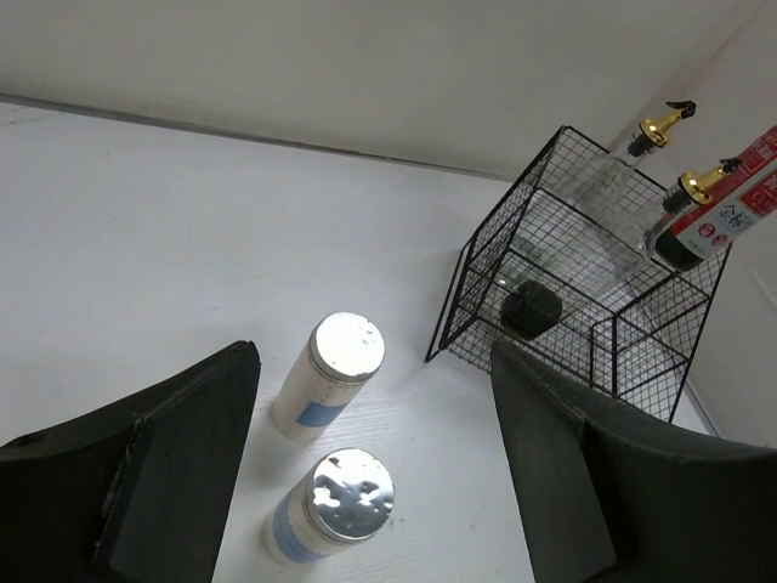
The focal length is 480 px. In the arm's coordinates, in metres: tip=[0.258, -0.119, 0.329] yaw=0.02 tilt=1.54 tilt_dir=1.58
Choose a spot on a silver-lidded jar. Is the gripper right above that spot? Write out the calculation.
Silver-lidded jar: pixel (335, 509)
Going straight down, the gripper lands at: (230, 539)
Error right in the picture ≈ 0.046 m
Error up in the picture ≈ -0.003 m
Picture right, in the arm's axes = (cos(yaw), sin(yaw)) = (cos(0.02), sin(0.02)) = (1.000, 0.020)
Picture up, in the arm's axes = (-sin(yaw), cos(yaw)) = (-0.020, 1.000)
Move = error right × picture right + error up × picture up = 0.046 × (1.000, 0.020) + (-0.003) × (-0.020, 1.000) = (0.046, -0.002) m
Target = tip + move = (0.258, -0.119) + (0.046, -0.002) = (0.304, -0.121) m
Length of the move = √(0.046² + (-0.002)²) = 0.046 m
Lined up (within 0.02 m)? 0.046 ≥ 0.02, so no
